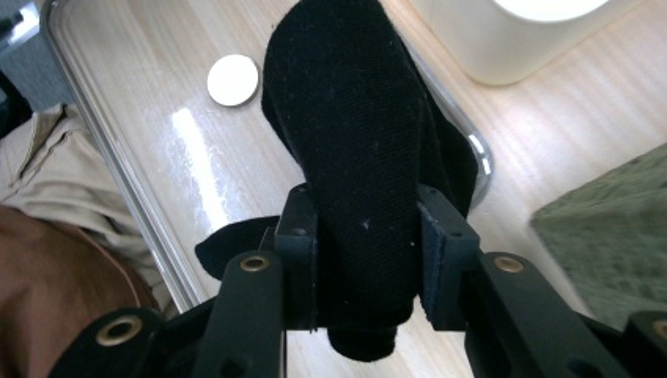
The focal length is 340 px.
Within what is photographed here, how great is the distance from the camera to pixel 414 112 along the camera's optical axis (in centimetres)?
8.8

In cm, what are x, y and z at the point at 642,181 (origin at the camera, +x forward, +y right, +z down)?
(12.4, 11.3, -0.2)

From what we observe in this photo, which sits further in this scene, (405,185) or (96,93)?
(96,93)

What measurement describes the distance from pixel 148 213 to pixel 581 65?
0.279 m

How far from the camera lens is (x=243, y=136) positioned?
221 millimetres

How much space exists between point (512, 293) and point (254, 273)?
0.050 metres

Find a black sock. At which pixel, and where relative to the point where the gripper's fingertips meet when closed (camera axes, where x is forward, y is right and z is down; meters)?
[357,158], offset (-0.028, -0.003, -0.014)

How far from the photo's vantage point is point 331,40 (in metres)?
0.085

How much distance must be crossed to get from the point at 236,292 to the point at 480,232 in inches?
6.36

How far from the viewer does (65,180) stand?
25.8 cm

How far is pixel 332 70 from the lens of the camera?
85 millimetres

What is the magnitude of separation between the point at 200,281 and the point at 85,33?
207 millimetres

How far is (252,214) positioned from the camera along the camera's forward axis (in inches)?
8.40

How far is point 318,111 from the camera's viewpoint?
8.8cm

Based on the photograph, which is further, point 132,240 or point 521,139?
point 132,240

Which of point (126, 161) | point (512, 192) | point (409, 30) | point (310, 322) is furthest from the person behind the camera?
point (126, 161)

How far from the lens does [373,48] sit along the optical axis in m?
0.085

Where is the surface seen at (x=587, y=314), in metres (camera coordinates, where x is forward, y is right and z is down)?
(0.176, 0.132, 0.065)
